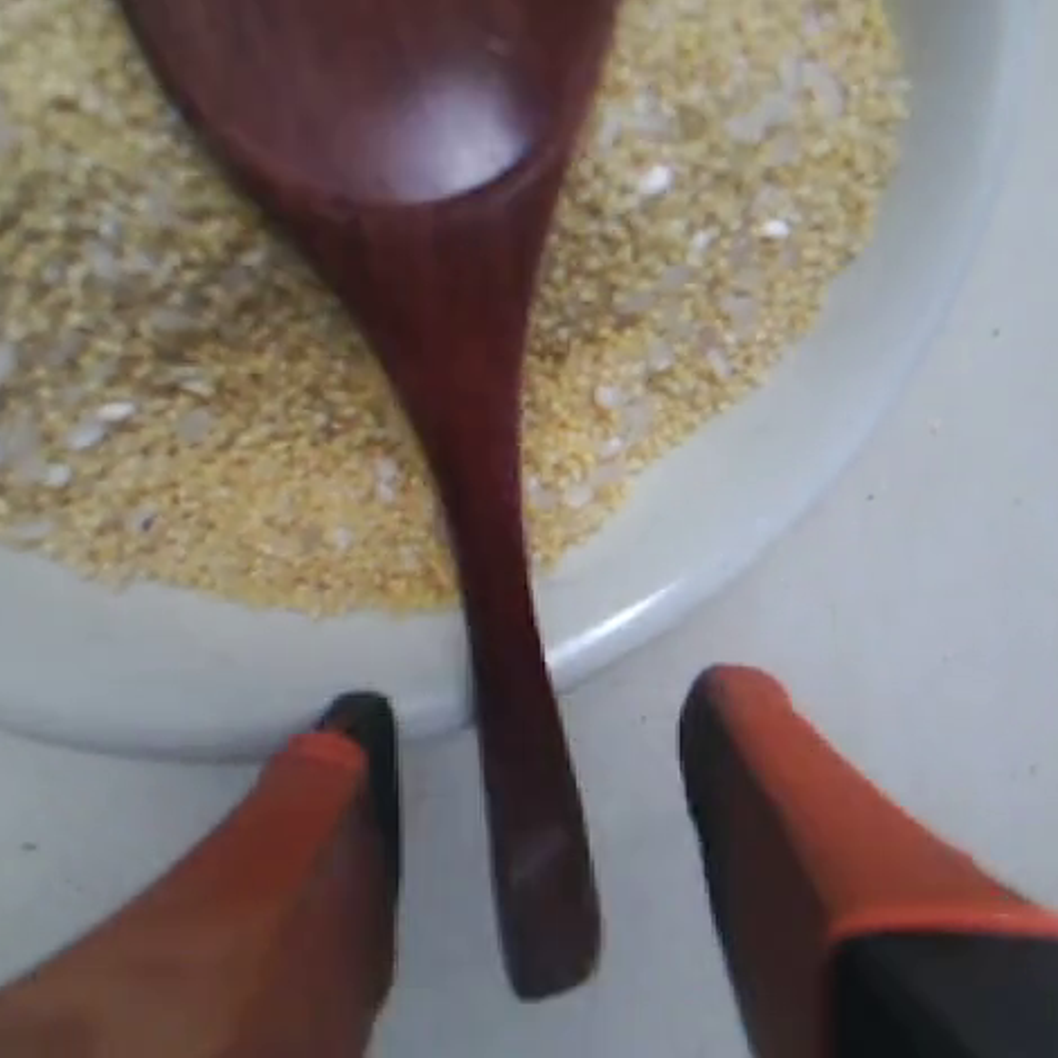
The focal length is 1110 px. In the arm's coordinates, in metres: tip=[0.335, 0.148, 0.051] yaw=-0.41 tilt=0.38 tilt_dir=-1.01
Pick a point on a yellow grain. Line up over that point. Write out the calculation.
Yellow grain: pixel (48, 383)
Spot straight below the gripper: (535, 748)
Error right in the image ≈ -0.042 m
Error up in the image ≈ 0.043 m
Image right, in the arm's axes = (cos(yaw), sin(yaw)) = (cos(-0.41), sin(-0.41)) = (0.917, -0.399)
Image up, in the arm's axes = (-sin(yaw), cos(yaw)) = (0.399, 0.917)
Move = error right × image right + error up × image up = -0.042 × (0.917, -0.399) + 0.043 × (0.399, 0.917) = (-0.021, 0.056) m
Target = tip + move = (0.335, 0.148) + (-0.021, 0.056) = (0.314, 0.204) m
Length of the move = √((-0.021)² + 0.056²) = 0.060 m
Lined up before the move (within 0.02 m)? 0.060 ≥ 0.02, so no
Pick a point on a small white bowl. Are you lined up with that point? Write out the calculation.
Small white bowl: pixel (766, 521)
Spot straight below the gripper: (535, 748)
Error right in the image ≈ 0.032 m
Error up in the image ≈ 0.017 m
Image right, in the arm's axes = (cos(yaw), sin(yaw)) = (cos(-0.41), sin(-0.41)) = (0.917, -0.399)
Image up, in the arm's axes = (-sin(yaw), cos(yaw)) = (0.399, 0.917)
Move = error right × image right + error up × image up = 0.032 × (0.917, -0.399) + 0.017 × (0.399, 0.917) = (0.036, 0.003) m
Target = tip + move = (0.335, 0.148) + (0.036, 0.003) = (0.371, 0.151) m
Length of the move = √(0.036² + 0.003²) = 0.036 m
Lined up (within 0.02 m)? 0.036 ≥ 0.02, so no
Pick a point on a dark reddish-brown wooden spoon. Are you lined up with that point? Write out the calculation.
Dark reddish-brown wooden spoon: pixel (462, 361)
Spot straight below the gripper: (535, 748)
Error right in the image ≈ -0.004 m
Error up in the image ≈ 0.043 m
Image right, in the arm's axes = (cos(yaw), sin(yaw)) = (cos(-0.41), sin(-0.41)) = (0.917, -0.399)
Image up, in the arm's axes = (-sin(yaw), cos(yaw)) = (0.399, 0.917)
Move = error right × image right + error up × image up = -0.004 × (0.917, -0.399) + 0.043 × (0.399, 0.917) = (0.013, 0.041) m
Target = tip + move = (0.335, 0.148) + (0.013, 0.041) = (0.348, 0.189) m
Length of the move = √(0.013² + 0.041²) = 0.043 m
Lined up (within 0.02 m)? 0.043 ≥ 0.02, so no
